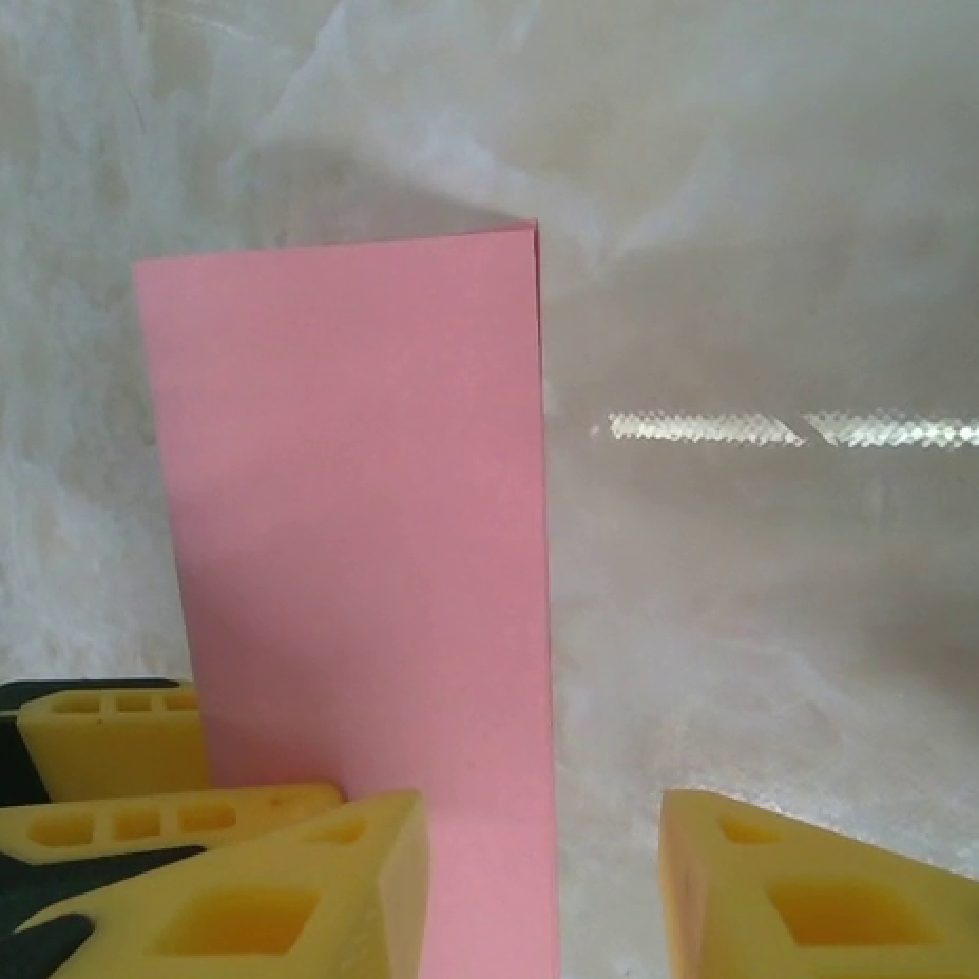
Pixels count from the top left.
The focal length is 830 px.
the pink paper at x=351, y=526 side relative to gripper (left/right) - Left
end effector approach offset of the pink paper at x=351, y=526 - 7.0 cm
